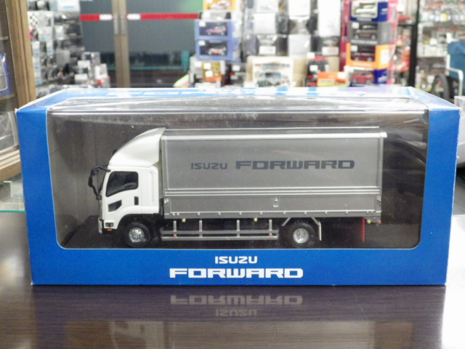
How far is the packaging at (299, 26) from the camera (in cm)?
278.2
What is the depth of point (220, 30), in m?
2.687
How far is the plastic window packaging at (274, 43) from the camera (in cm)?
278.5
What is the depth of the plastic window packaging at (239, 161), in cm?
48.5
